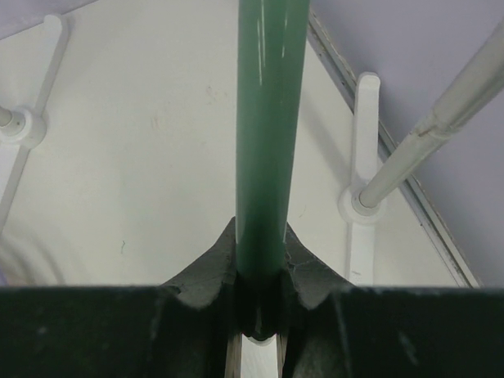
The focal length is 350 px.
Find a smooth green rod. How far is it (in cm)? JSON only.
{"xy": [275, 5], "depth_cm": 6.5}
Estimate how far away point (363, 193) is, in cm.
41.4
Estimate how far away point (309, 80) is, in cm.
52.2
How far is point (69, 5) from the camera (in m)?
0.56
